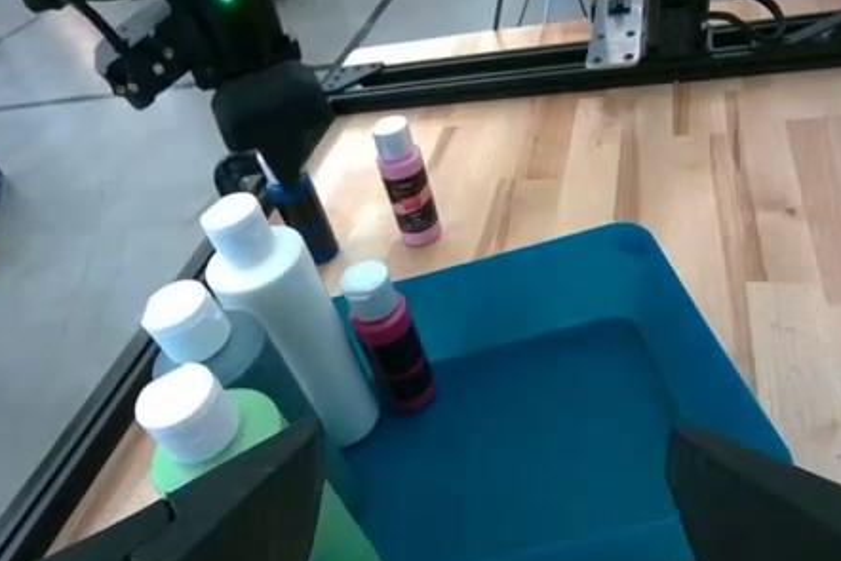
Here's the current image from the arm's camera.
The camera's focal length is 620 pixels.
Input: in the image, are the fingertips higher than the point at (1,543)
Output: yes
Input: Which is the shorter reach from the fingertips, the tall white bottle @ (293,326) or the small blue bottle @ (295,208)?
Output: the tall white bottle
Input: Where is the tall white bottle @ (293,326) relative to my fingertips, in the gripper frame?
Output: left: 8.3 cm, down: 4.1 cm and forward: 18.9 cm
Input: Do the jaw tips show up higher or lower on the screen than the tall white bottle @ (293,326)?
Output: lower
